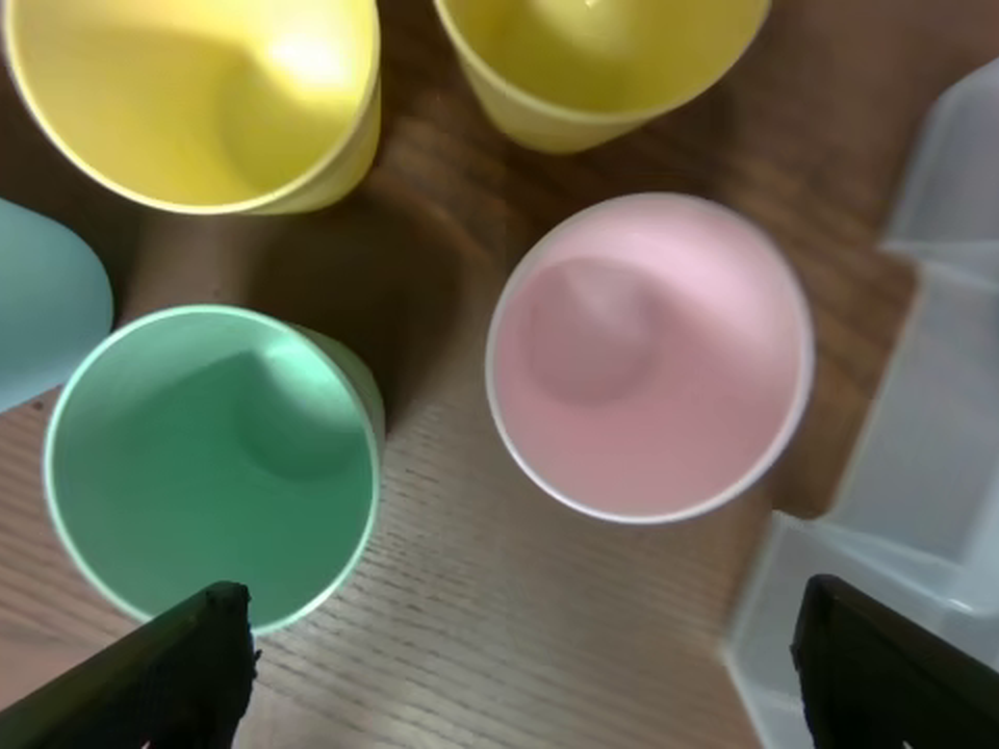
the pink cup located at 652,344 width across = 75 mm.
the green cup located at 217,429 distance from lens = 222 mm.
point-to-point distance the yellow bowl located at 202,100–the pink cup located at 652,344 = 166 mm.
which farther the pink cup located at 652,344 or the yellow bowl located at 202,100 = The pink cup.
